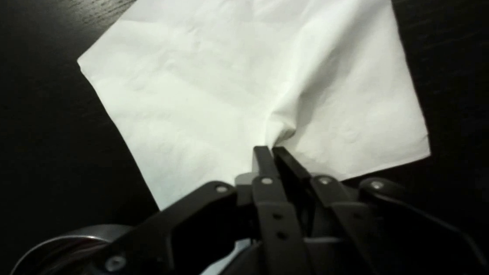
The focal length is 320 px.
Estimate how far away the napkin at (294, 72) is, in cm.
18.3
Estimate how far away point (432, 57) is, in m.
0.160
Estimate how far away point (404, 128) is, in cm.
16.7
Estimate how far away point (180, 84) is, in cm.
19.2
